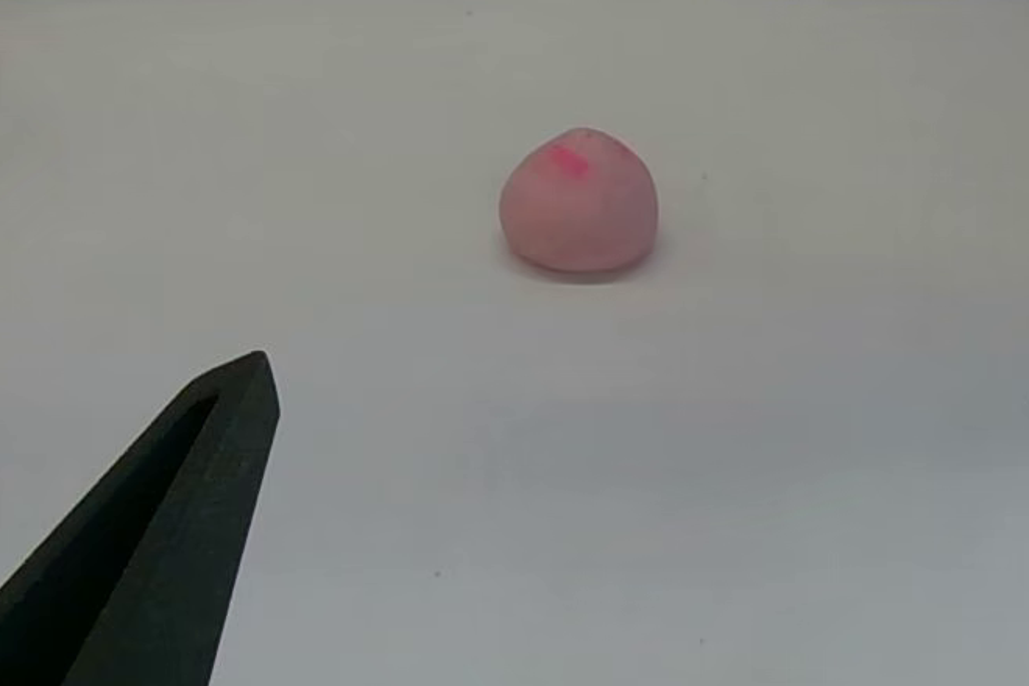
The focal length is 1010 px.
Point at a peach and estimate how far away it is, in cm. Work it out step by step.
Position in the image: (579, 200)
Opposite edges: (499, 203), (658, 203)
Apparent size = 658 - 499 = 159 px
Real size: about 6.5 cm
Distance = focal length * real size / apparent size = 1010 * 6.5 / 159 = 41.3 cm
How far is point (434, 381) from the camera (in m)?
0.38
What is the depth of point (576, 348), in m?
0.39
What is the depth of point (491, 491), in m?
0.34
